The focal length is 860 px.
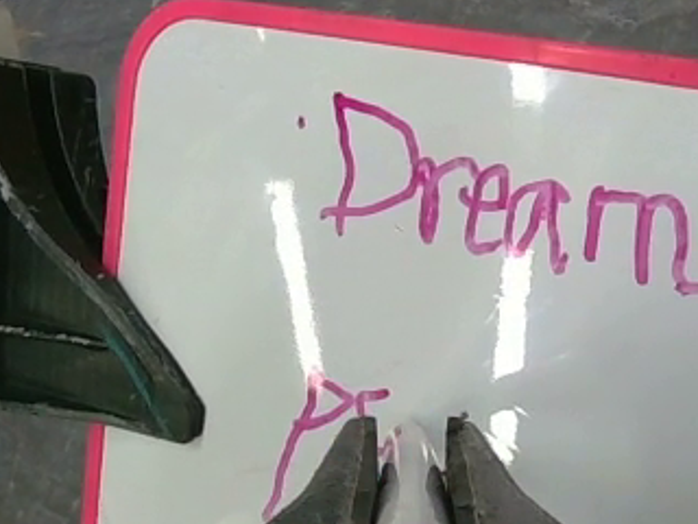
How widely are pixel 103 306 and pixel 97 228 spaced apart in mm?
32

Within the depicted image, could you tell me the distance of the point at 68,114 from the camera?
0.913 ft

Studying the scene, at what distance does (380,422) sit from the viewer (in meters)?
0.217

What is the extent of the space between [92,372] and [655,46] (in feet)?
1.012

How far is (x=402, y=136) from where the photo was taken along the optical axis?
209 mm

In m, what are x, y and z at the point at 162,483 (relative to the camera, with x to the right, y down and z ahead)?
(-0.056, 0.067, 0.256)

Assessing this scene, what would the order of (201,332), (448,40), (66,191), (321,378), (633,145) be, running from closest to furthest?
(633,145)
(448,40)
(321,378)
(201,332)
(66,191)

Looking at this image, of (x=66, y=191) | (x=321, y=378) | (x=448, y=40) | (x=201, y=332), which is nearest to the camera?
(x=448, y=40)

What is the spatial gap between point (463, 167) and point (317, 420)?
7.8cm

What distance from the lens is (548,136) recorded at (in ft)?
0.623

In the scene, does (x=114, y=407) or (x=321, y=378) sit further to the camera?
(x=114, y=407)

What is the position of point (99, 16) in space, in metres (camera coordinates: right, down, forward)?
(-0.169, -0.166, 0.613)

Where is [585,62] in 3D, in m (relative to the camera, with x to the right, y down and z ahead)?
(0.051, -0.043, 0.184)

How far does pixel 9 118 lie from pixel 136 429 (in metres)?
0.095

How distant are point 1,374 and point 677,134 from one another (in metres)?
0.206

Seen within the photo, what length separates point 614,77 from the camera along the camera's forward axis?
18.2cm

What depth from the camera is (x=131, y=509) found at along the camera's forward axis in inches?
10.34

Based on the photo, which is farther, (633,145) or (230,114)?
(230,114)

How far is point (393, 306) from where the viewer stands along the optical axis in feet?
0.698

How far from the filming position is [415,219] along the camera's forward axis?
208mm

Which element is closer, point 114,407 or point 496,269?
point 496,269

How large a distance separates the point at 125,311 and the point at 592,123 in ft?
0.466

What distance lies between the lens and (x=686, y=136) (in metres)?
0.174
